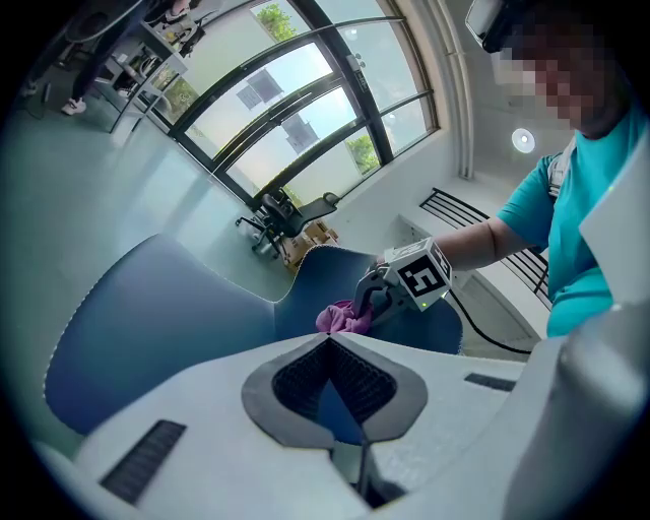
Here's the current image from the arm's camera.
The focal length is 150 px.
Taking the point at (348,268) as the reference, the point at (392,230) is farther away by 10.8 ft.
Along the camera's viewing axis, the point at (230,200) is 6.0 ft out.
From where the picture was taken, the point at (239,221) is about 5.2 ft away.
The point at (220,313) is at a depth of 0.9 ft.
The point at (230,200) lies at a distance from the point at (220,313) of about 6.9 ft.
